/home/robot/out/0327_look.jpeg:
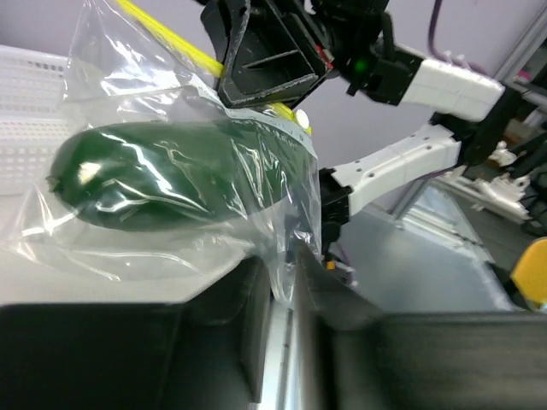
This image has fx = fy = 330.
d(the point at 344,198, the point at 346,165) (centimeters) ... 7
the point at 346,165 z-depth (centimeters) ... 50
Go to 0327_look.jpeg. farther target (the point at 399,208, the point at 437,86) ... point at 399,208
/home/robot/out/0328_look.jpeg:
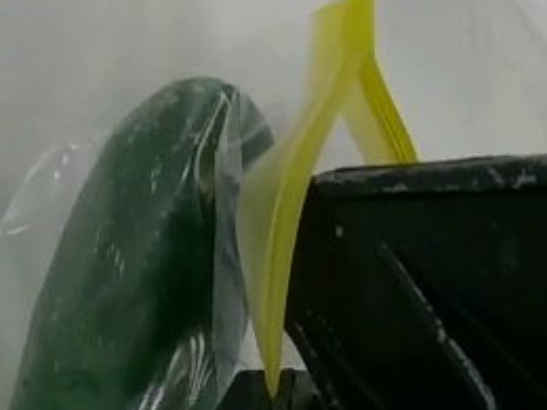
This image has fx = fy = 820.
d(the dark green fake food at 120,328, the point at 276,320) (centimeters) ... 4
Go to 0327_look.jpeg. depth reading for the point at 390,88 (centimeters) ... 35
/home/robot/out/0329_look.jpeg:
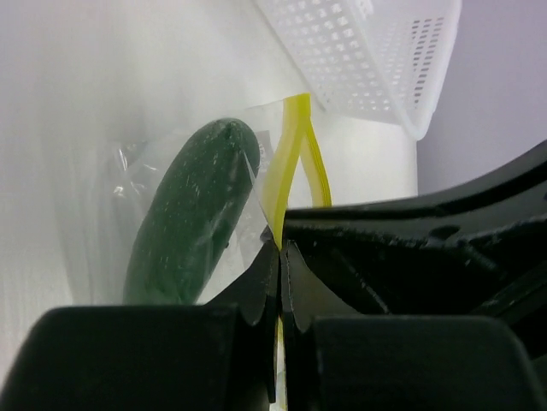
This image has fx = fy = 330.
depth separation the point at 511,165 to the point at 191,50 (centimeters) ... 13
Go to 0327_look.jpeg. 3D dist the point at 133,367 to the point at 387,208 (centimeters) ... 87
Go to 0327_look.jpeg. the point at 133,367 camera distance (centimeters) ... 3
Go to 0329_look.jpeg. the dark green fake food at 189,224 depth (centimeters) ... 16
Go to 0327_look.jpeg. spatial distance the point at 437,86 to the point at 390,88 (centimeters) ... 8
